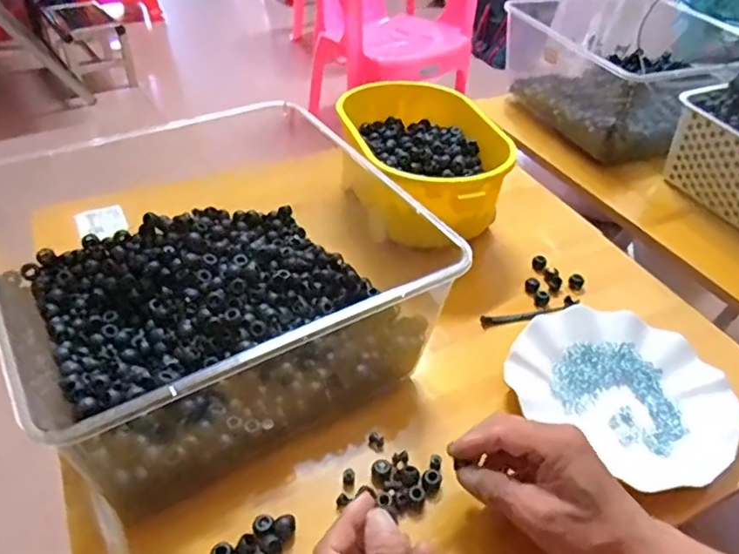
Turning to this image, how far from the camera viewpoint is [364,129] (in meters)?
0.736

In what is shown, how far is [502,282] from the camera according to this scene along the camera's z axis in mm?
665

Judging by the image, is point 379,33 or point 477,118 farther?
point 379,33

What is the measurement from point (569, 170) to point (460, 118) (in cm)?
19.7

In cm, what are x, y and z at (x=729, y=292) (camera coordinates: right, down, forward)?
(39.4, 1.7, 64.2)

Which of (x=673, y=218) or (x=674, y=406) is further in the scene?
(x=673, y=218)

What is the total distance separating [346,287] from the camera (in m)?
0.535

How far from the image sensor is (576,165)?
0.809 meters

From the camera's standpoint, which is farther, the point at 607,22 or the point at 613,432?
the point at 607,22

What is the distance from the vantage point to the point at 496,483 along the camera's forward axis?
38.3cm

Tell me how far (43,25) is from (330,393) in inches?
78.28

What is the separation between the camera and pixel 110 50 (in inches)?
87.28

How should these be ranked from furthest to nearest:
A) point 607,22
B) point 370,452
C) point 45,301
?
point 607,22, point 45,301, point 370,452

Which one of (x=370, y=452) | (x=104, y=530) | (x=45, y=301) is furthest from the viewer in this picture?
(x=45, y=301)

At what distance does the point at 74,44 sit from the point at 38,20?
0.117 m

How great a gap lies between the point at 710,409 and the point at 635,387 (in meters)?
0.059

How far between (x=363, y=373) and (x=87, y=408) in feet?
0.644

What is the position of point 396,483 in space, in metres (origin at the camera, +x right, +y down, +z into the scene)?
(0.020, 0.153, 0.440)

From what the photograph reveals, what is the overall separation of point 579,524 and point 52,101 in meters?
2.083

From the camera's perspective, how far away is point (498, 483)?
383 mm

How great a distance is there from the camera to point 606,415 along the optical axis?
49.5 centimetres

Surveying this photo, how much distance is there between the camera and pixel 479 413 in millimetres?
499

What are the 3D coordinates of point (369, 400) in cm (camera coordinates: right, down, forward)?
(0.0, 9.7, 46.5)
